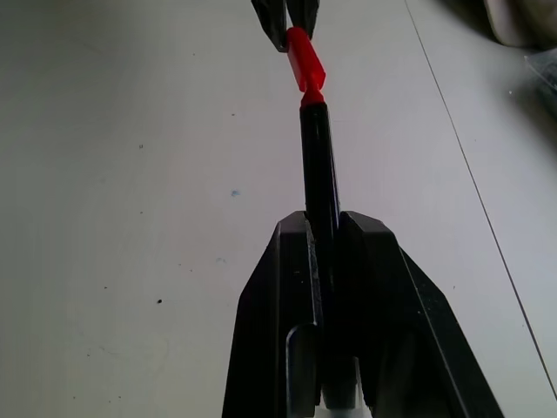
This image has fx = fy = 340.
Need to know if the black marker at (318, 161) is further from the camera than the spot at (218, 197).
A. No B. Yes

A

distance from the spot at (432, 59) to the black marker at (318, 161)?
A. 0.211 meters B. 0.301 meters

B

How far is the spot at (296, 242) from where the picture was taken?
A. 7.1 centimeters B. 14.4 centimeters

A

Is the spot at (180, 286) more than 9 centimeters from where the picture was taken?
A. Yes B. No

A

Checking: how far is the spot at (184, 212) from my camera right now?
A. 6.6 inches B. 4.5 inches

A

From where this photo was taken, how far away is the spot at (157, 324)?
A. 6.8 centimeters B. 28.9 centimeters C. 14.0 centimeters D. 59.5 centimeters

C

